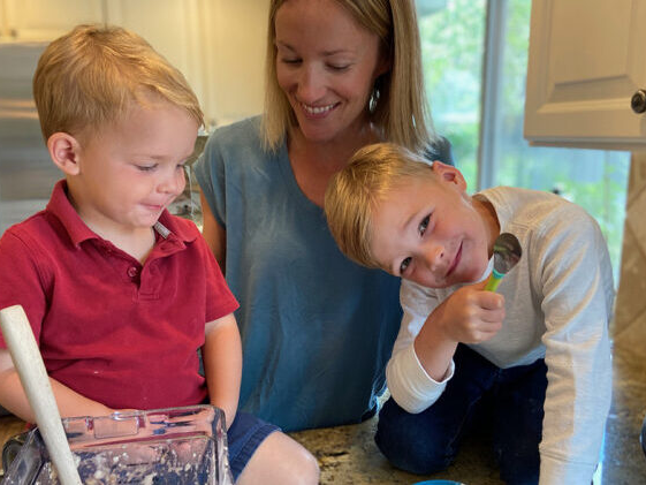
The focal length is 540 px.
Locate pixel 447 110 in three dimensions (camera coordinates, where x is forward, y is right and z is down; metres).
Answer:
(2.63, 0.61, -0.65)

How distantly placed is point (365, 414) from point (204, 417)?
51 centimetres

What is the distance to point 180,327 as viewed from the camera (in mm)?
714

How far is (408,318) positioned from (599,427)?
0.31m

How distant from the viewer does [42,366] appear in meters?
0.45

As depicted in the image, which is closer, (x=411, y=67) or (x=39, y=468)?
(x=39, y=468)

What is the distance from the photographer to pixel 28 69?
187 cm

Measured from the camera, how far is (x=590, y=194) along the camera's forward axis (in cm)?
194

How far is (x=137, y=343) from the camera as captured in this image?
68 cm

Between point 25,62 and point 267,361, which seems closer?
point 267,361

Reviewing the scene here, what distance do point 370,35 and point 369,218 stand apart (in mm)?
341

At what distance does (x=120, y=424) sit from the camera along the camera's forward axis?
1.78ft

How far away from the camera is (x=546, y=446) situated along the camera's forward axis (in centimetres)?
66

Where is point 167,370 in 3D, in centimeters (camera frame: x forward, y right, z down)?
(70, -20, 17)

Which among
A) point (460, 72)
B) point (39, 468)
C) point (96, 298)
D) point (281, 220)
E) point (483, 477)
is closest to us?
point (39, 468)

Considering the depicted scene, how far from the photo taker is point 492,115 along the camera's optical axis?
2420 mm

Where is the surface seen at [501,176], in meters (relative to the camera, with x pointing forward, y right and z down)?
(2.40, 0.80, -0.29)

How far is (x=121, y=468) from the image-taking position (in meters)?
0.55

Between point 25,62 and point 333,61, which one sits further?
point 25,62

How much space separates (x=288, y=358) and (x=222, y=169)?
379 mm

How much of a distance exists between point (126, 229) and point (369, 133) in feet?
1.67

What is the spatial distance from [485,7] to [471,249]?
195cm

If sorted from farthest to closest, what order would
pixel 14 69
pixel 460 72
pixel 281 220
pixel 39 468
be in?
1. pixel 460 72
2. pixel 14 69
3. pixel 281 220
4. pixel 39 468
